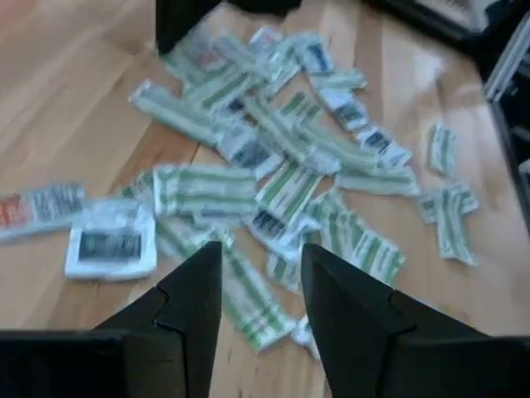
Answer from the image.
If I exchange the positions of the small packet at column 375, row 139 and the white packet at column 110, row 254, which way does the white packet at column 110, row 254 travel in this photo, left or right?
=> right
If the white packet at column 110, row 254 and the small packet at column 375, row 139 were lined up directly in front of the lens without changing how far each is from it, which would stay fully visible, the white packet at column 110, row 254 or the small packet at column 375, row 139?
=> the white packet
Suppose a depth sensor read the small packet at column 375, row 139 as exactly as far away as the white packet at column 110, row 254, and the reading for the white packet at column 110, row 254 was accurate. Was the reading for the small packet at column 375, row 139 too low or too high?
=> too low
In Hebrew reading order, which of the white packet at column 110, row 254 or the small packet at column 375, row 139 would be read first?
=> the small packet
